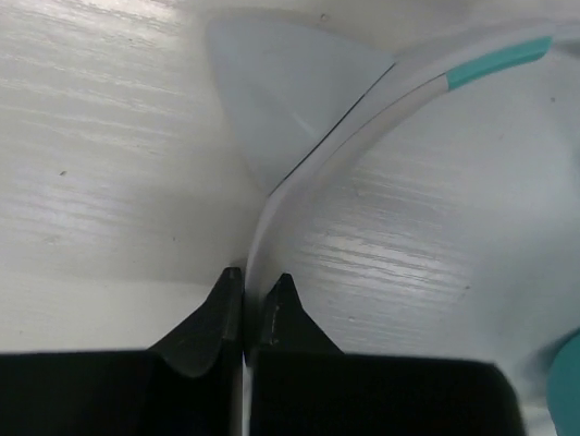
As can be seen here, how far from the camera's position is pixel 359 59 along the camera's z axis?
0.413 ft

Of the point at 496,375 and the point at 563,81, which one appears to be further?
the point at 563,81

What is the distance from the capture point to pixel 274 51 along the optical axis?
0.401 ft

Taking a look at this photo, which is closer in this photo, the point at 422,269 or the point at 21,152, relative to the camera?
the point at 21,152

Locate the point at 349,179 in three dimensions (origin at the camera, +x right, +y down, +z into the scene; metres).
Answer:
(0.019, -0.012, 0.140)

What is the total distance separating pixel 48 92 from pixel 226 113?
5.0 centimetres

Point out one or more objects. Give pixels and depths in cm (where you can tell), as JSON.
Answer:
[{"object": "cat ear", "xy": [286, 86], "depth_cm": 12.6}, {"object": "thin pale band", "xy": [365, 130]}]

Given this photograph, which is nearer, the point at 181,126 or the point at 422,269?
the point at 181,126

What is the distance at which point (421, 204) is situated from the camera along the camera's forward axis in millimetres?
147

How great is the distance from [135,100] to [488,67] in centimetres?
9.2

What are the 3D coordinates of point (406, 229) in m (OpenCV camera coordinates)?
(0.040, 0.004, 0.150)

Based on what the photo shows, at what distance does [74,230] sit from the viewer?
0.14 metres

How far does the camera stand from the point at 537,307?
172 mm

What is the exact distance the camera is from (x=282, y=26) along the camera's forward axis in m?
0.12

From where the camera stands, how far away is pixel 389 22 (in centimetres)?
12.3

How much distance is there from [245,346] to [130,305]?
6.3 cm

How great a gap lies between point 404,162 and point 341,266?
0.04 meters

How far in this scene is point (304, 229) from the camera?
0.14 metres
